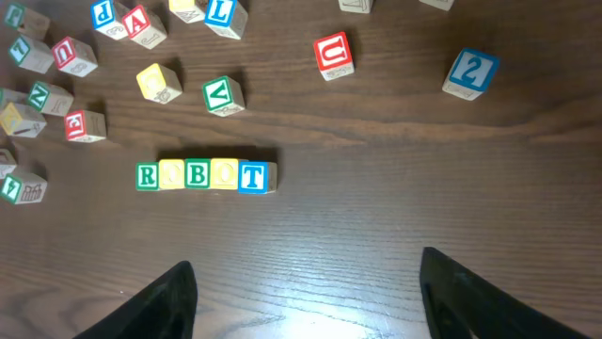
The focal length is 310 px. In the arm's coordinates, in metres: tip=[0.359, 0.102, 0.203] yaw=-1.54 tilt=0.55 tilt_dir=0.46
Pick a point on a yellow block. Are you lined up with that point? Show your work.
Yellow block: pixel (170, 165)
Spot straight below the gripper: (352, 218)
Offset right in the image ≈ -0.184 m
Offset up in the image ≈ 0.051 m
Image right, in the arm's axes = (cos(yaw), sin(yaw)) = (cos(-1.54), sin(-1.54)) = (0.031, -1.000)
Image up, in the arm's axes = (-sin(yaw), cos(yaw)) = (1.000, 0.031)
Move = offset right · image right + offset up · image up = -0.184 · (0.031, -1.000) + 0.051 · (1.000, 0.031) = (0.045, 0.186) m
Target = tip + move = (0.359, 0.102) + (0.045, 0.186) = (0.404, 0.288) m
Length of the move = √(0.045² + 0.186²) = 0.191 m
Lined up (within 0.02 m)? 0.191 ≥ 0.02, so no
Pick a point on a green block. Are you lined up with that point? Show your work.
Green block: pixel (198, 166)
Spot straight below the gripper: (352, 218)
Offset right in the image ≈ -0.152 m
Offset up in the image ≈ 0.050 m
Image right, in the arm's axes = (cos(yaw), sin(yaw)) = (cos(-1.54), sin(-1.54)) = (0.031, -1.000)
Image up, in the arm's axes = (-sin(yaw), cos(yaw)) = (1.000, 0.031)
Move = offset right · image right + offset up · image up = -0.152 · (0.031, -1.000) + 0.050 · (1.000, 0.031) = (0.045, 0.154) m
Target = tip + move = (0.359, 0.102) + (0.045, 0.154) = (0.404, 0.256) m
Length of the move = √(0.045² + 0.154²) = 0.160 m
Lined up (within 0.02 m)? 0.160 ≥ 0.02, so no
